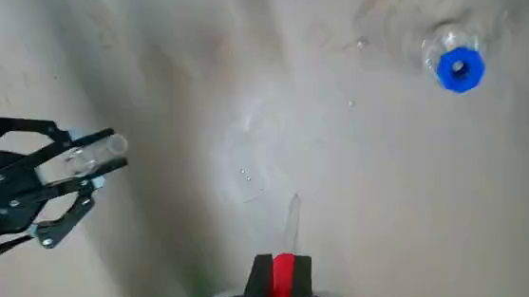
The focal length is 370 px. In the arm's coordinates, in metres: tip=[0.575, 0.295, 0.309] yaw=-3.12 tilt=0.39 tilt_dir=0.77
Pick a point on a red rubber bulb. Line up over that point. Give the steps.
Red rubber bulb: at (282, 289)
Going straight down, the gripper lands at: (374, 97)
Error right in the picture ≈ 0.004 m
Error up in the picture ≈ 0.005 m (measured parallel to the ground, though from here the point appears below the landing spot)
Picture right, in the arm's axes = (cos(yaw), sin(yaw)) = (cos(-3.12), sin(-3.12)) = (-1.000, -0.022)
Picture up, in the arm's axes = (-sin(yaw), cos(yaw)) = (0.022, -1.000)
Move = error right · picture right + error up · picture up = 0.004 · (-1.000, -0.022) + 0.005 · (0.022, -1.000) = (-0.004, -0.005) m
New position = tip + move = (0.575, 0.295) + (-0.004, -0.005) = (0.571, 0.290) m
Length of the move = √((-0.004)² + (-0.005)²) = 0.006 m
Lined up before moving (within 0.02 m)? 0.006 < 0.02, so yes
